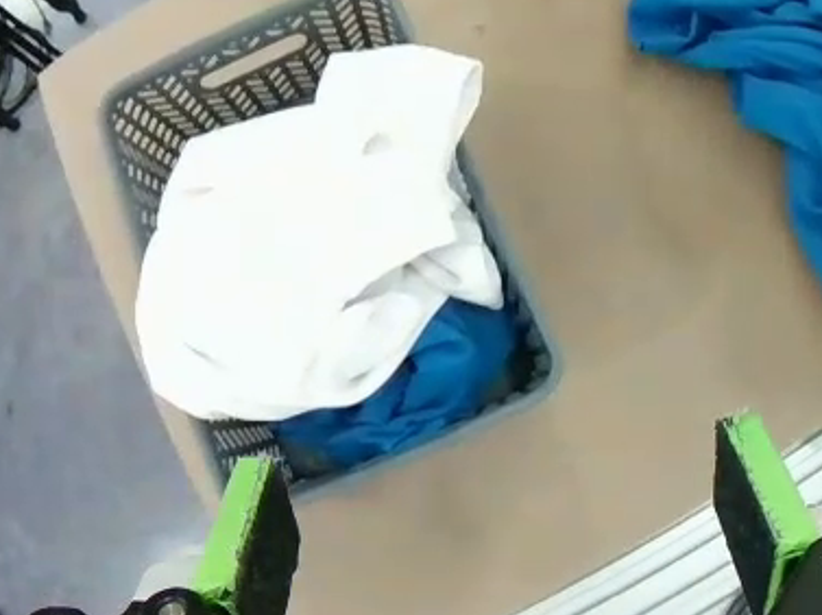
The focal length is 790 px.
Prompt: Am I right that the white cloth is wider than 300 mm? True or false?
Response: False.

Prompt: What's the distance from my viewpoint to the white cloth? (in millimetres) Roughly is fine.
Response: 424 mm.

